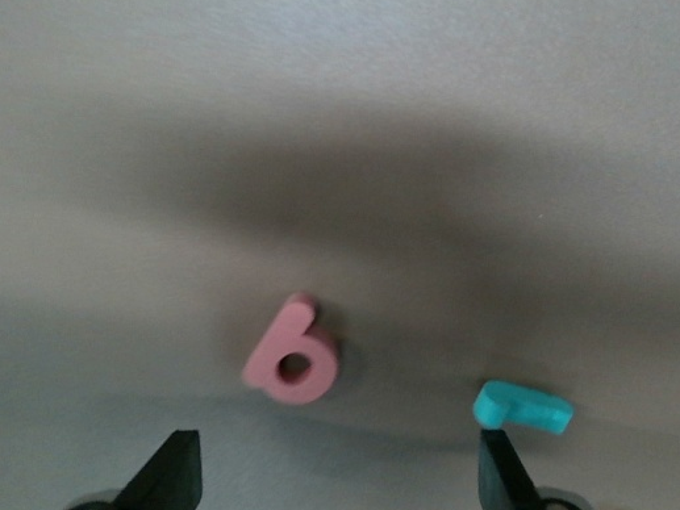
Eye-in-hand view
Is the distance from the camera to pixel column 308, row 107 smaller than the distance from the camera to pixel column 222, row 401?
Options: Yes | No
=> Yes
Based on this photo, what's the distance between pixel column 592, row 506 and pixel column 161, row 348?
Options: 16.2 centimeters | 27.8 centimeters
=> 16.2 centimeters
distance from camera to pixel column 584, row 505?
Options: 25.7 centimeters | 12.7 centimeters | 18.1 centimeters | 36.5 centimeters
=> 18.1 centimeters
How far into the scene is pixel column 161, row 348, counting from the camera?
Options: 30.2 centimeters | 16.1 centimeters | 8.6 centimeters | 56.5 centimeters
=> 16.1 centimeters
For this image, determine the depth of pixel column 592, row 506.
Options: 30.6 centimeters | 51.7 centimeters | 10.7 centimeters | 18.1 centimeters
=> 18.1 centimeters
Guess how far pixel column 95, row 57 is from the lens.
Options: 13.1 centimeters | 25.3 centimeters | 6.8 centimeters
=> 13.1 centimeters
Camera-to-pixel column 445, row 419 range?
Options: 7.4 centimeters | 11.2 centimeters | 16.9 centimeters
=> 16.9 centimeters
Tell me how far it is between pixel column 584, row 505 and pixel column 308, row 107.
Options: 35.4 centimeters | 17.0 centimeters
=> 17.0 centimeters
